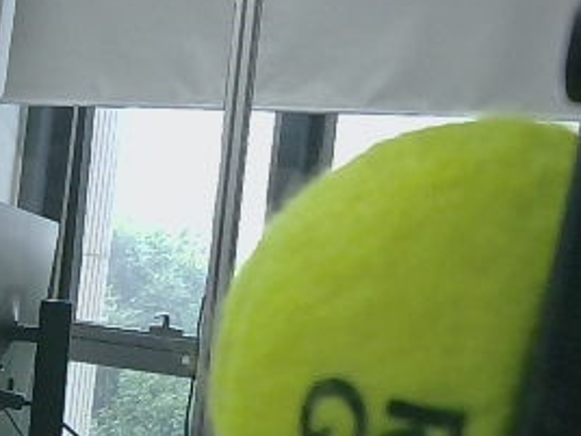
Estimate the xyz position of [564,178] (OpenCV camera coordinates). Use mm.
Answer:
(35, -5, 132)

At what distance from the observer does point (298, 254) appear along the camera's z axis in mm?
142

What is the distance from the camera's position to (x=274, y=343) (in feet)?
0.464

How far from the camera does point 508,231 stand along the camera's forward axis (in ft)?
0.432

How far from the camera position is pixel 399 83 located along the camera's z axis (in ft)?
8.542

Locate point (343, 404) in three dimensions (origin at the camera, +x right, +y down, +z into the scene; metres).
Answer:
(0.007, 0.025, 0.136)

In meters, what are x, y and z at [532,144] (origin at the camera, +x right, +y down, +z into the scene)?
(0.032, -0.010, 0.137)

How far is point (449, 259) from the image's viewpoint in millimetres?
133

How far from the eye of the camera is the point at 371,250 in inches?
5.35

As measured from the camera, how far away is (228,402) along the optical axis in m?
0.149

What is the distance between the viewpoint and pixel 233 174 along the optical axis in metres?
1.437

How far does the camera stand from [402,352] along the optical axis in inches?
5.25
